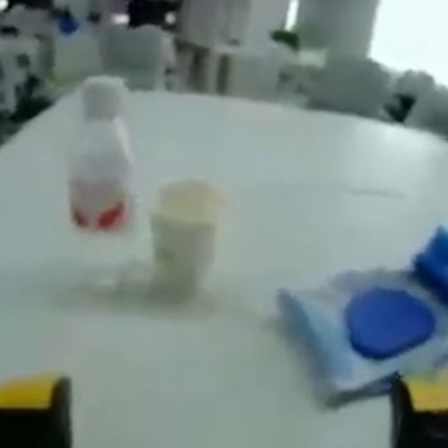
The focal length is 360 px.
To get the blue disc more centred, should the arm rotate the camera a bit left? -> No.
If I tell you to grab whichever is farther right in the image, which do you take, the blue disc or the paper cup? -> The blue disc.
